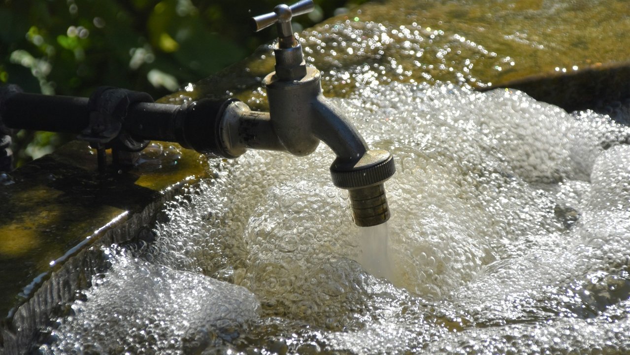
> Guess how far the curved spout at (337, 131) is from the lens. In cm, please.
It's about 49 centimetres away.
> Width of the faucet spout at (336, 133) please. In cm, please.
About 3 centimetres, judging by the image.
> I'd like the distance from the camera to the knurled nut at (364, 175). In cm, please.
Maybe 48 centimetres.
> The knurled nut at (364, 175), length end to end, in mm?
My estimate is 31 millimetres.
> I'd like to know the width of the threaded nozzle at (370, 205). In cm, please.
Best guess: 2 centimetres.
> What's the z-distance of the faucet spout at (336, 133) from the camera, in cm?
About 49 centimetres from the camera.
